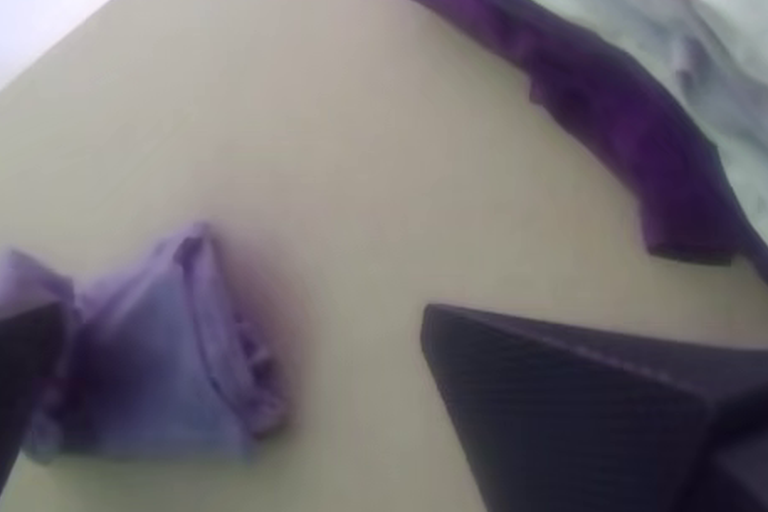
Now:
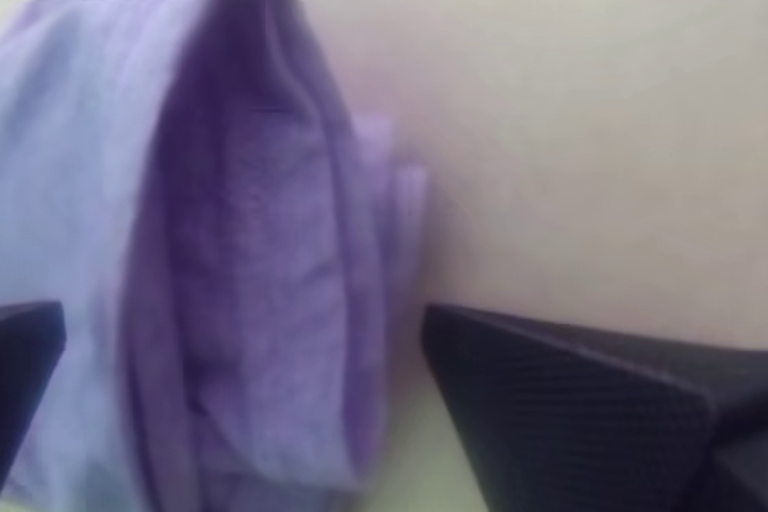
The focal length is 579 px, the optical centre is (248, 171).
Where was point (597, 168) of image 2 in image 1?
[373, 246]
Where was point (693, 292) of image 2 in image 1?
[418, 279]
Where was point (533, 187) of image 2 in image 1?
[354, 258]
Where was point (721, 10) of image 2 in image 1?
[408, 178]
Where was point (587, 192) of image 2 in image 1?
[372, 255]
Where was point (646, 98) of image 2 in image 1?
[385, 218]
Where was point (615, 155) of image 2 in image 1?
[378, 240]
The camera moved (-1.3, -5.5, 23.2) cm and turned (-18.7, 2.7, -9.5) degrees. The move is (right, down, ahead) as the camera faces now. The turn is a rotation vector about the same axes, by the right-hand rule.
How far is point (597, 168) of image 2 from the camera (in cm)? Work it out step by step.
In image 1: (373, 246)
Lens distortion: too large to triangulate
Depth by eye ≈ 10.3 cm
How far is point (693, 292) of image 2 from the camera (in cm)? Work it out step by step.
In image 1: (418, 279)
Lens distortion: too large to triangulate
Depth by eye ≈ 9.0 cm
